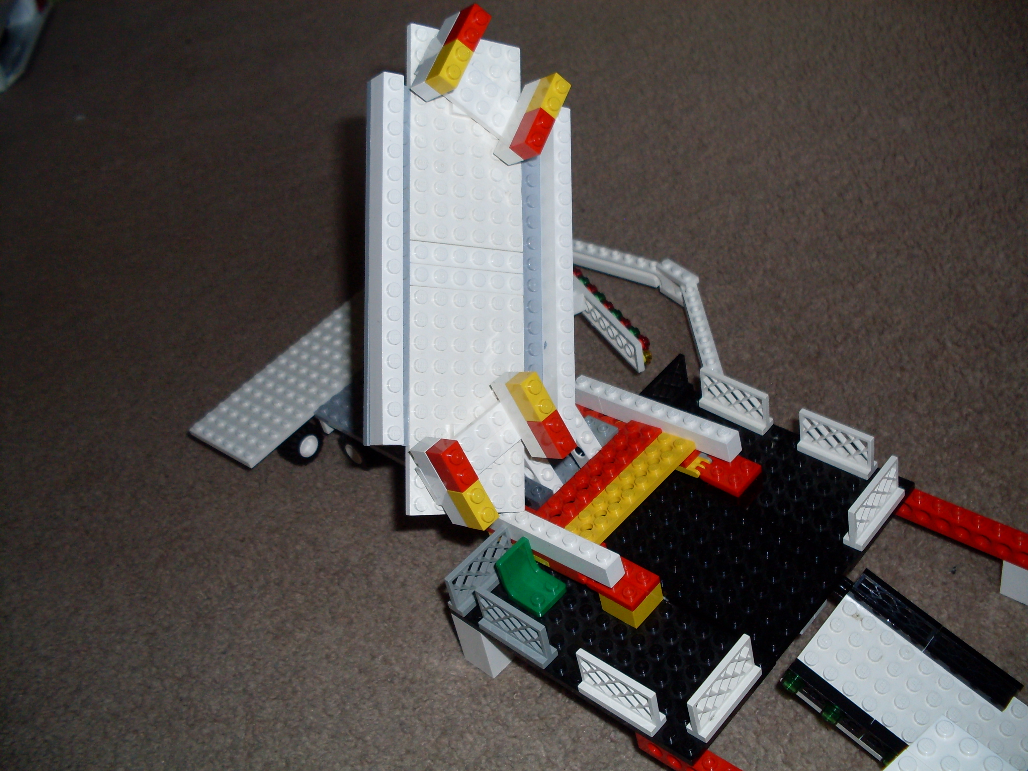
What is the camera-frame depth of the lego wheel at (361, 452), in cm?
54.6
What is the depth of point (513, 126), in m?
0.419
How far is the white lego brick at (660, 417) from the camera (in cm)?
45.6
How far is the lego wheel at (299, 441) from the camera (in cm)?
55.5
